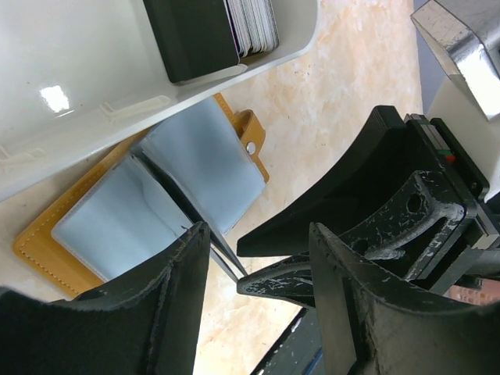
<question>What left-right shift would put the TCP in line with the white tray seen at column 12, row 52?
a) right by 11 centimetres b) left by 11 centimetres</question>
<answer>b</answer>
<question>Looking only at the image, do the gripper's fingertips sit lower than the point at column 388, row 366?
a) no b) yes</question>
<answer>a</answer>
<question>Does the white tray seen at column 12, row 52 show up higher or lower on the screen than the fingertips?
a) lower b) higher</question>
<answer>b</answer>
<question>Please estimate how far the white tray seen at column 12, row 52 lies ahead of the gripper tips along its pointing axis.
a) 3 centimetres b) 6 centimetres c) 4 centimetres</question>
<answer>b</answer>
